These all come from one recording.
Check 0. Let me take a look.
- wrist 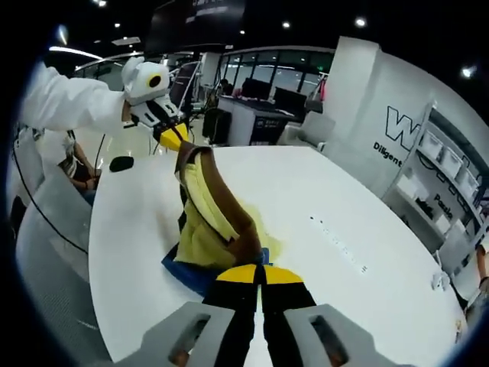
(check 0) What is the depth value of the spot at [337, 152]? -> approximately 7.6ft
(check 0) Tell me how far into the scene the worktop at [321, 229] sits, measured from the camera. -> approximately 1.4ft
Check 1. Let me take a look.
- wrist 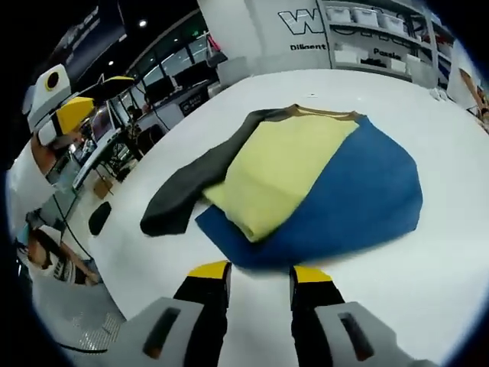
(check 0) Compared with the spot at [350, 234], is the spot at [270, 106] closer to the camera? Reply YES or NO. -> NO
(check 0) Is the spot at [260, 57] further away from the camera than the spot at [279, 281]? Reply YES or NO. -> YES
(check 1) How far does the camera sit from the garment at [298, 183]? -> approximately 0.4ft
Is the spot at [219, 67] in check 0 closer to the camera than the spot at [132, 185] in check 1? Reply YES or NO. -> NO
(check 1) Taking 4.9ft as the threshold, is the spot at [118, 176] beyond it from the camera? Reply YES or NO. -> YES
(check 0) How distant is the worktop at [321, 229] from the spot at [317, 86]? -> approximately 8.5ft
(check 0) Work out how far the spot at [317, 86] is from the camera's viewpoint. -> approximately 6.7ft
